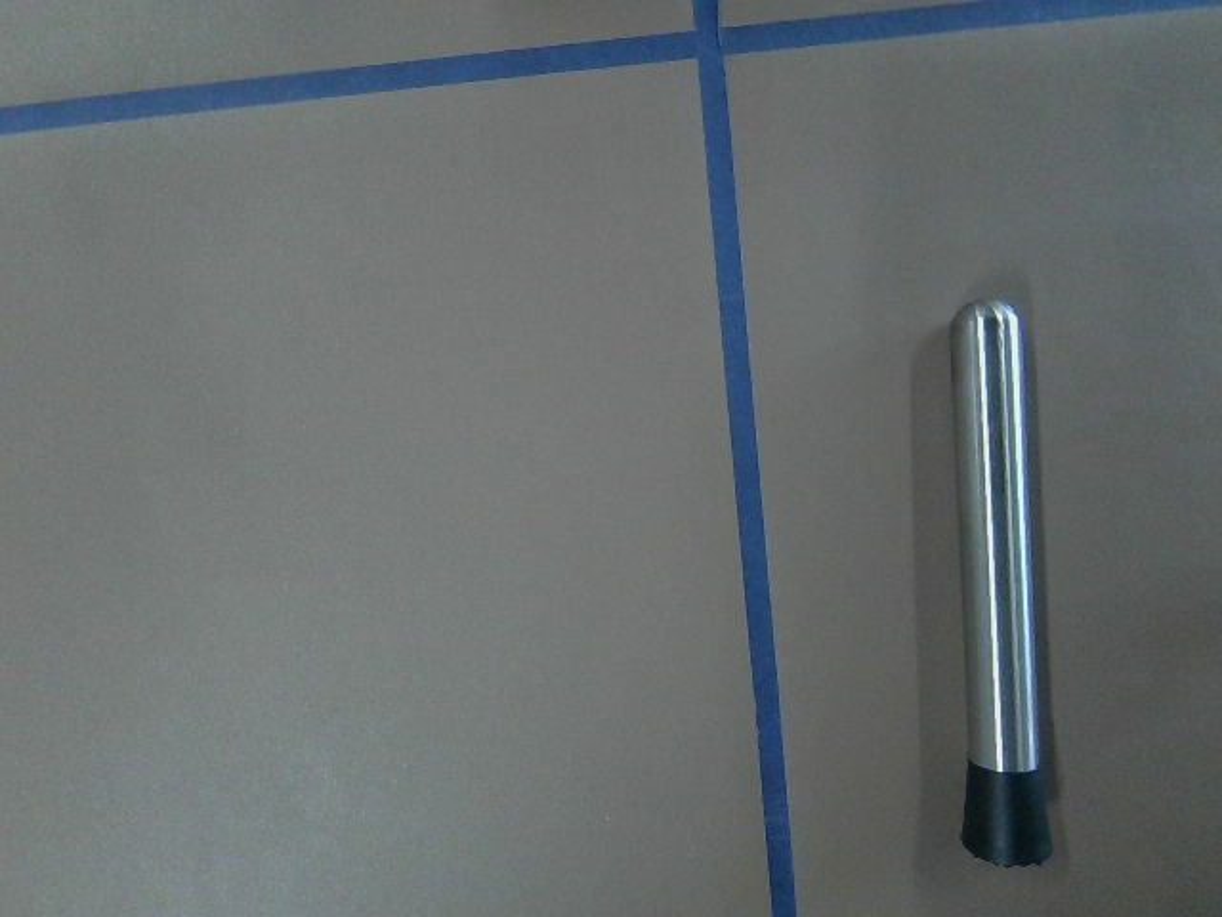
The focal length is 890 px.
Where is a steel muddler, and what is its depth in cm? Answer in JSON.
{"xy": [997, 575], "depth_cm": 32.6}
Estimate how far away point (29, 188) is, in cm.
33.4
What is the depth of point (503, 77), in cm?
33.0
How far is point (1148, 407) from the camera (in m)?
0.34
